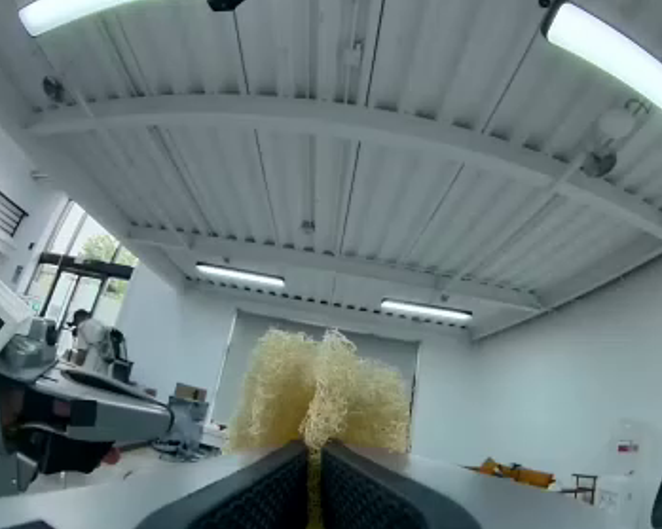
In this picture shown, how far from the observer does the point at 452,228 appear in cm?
255.4

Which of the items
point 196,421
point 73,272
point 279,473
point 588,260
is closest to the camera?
point 279,473

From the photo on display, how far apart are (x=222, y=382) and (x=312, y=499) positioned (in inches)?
191.69

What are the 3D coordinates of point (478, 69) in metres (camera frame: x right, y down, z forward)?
(0.768, -1.041, 1.288)

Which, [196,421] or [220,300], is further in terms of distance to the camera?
[220,300]

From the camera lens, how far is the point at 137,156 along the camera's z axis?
2.22 meters

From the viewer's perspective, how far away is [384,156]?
1.99 meters

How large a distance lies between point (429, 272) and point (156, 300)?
14.847 ft

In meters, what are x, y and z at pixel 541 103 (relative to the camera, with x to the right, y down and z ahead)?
(1.187, -0.947, 1.341)

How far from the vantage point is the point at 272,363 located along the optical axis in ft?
0.38

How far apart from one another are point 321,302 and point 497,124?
3.91m

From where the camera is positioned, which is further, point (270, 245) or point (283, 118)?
point (270, 245)

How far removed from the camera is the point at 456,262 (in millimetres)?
3046

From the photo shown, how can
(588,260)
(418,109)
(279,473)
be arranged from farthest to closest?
(588,260) → (418,109) → (279,473)

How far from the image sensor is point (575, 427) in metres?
2.21

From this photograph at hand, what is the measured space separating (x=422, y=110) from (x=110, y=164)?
272.1cm

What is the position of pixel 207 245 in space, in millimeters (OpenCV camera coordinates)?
(-1485, -249, 3315)

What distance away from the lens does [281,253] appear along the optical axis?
332.5 centimetres

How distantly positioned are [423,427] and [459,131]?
173.26 inches

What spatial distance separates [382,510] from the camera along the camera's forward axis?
0.07 metres

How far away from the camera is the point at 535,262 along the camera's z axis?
8.902 feet

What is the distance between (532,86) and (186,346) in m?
5.24
